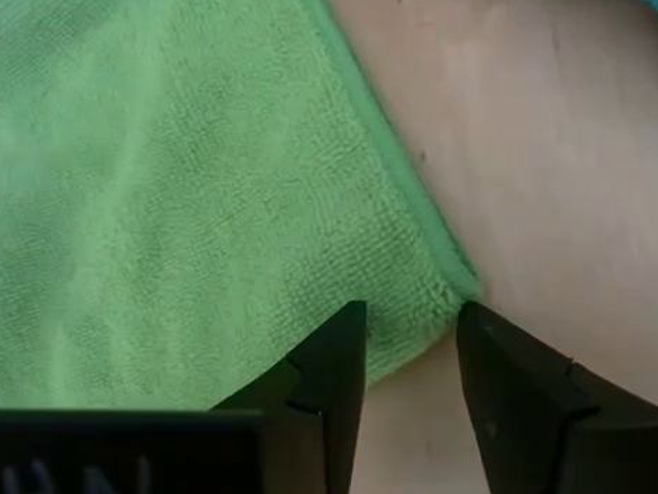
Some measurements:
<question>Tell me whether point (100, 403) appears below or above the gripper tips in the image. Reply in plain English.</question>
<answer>In the image, point (100, 403) is below the gripper tips.</answer>
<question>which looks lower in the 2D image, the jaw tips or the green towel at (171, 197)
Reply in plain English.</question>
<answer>In the 2D image, the jaw tips appear lower than the green towel at (171, 197).</answer>
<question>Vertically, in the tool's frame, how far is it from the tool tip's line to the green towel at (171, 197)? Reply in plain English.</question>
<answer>Move 2.1 centimeters up.</answer>
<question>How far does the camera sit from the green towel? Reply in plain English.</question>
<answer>Around 14.4 centimeters.</answer>
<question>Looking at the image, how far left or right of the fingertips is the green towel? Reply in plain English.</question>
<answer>Close to 7.3 centimeters to the left.</answer>
